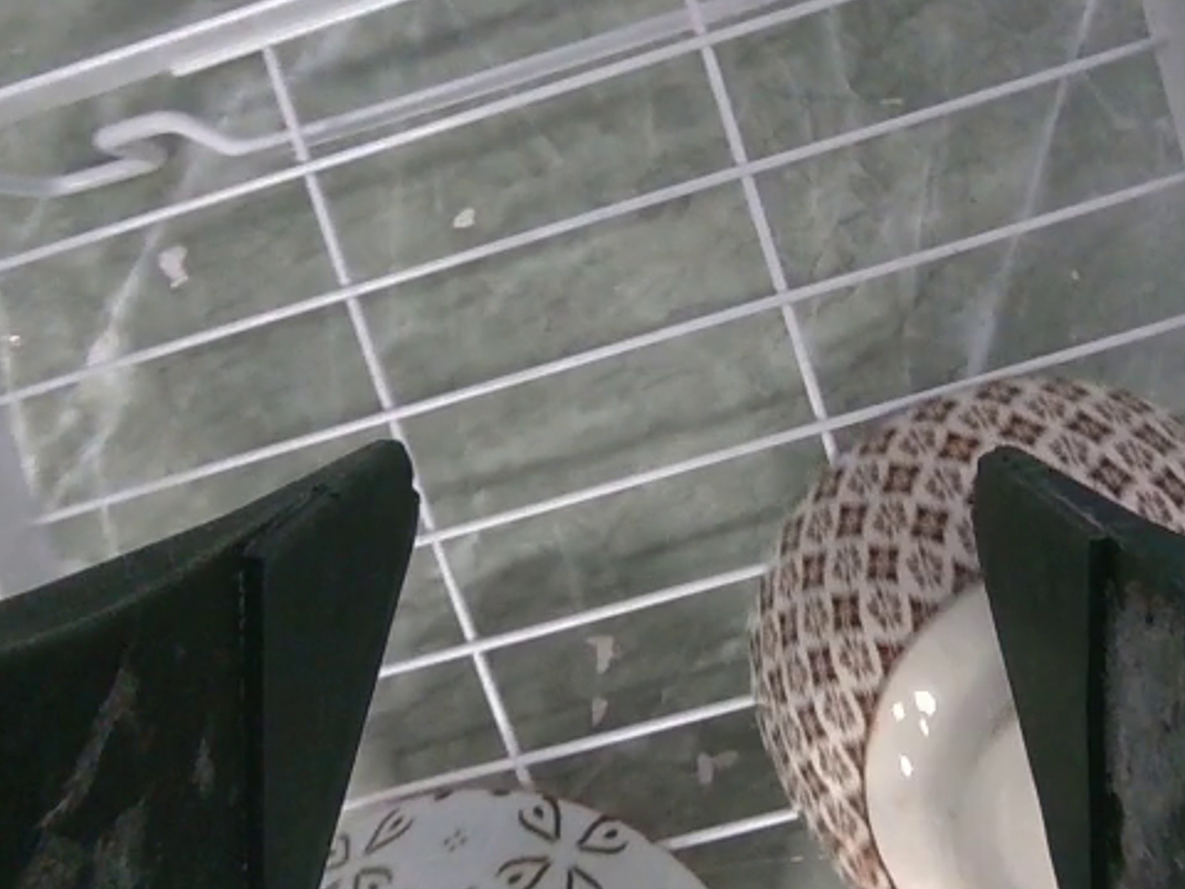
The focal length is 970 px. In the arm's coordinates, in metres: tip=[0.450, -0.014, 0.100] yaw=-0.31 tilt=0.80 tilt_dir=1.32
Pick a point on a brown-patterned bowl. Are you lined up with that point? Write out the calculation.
Brown-patterned bowl: at (877, 554)
Spot straight below the gripper: (742, 385)
Error right in the picture ~ 0.028 m
Error up in the picture ~ -0.018 m
Picture right, in the arm's axes = (cos(yaw), sin(yaw)) = (cos(-0.31), sin(-0.31)) = (0.952, -0.305)
Picture up, in the arm's axes = (-sin(yaw), cos(yaw)) = (0.305, 0.952)
Move = error right * picture right + error up * picture up = 0.028 * (0.952, -0.305) + (-0.018) * (0.305, 0.952) = (0.021, -0.026) m
Goal = tip + move = (0.450, -0.014) + (0.021, -0.026) = (0.471, -0.040) m
Distance to move = sqrt(0.021**2 + (-0.026)**2) = 0.033 m
Lined up (within 0.02 m)? 0.033 >= 0.02, so no
